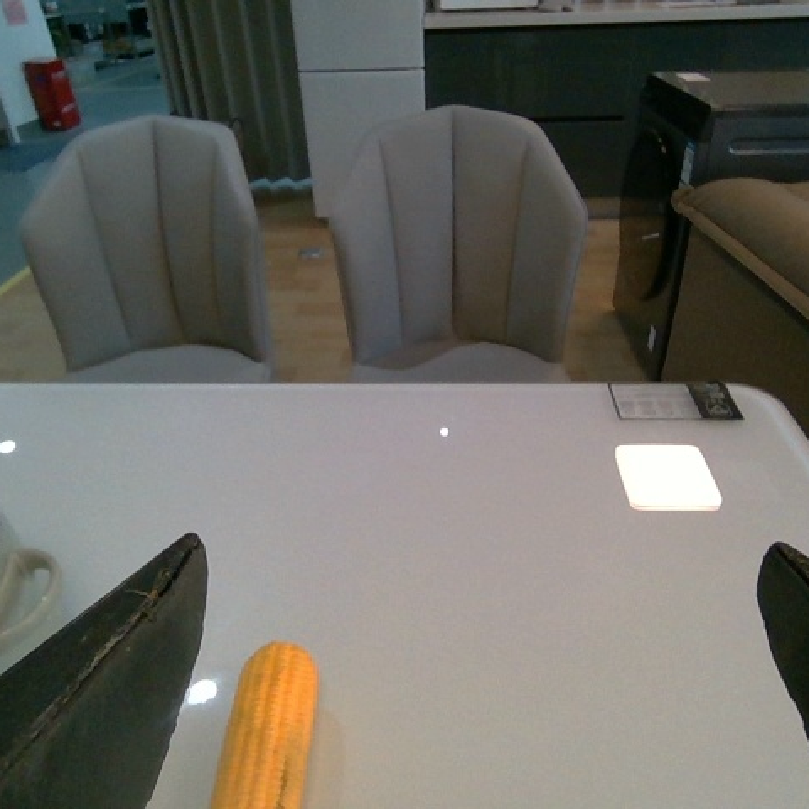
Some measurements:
Do we move right or left to line up with the corn?
Relative to the end effector, the corn falls on the left.
how far do I still have to push forward to be even with the corn
The along-axis distance from the fingertips to the corn works out to 163 millimetres.
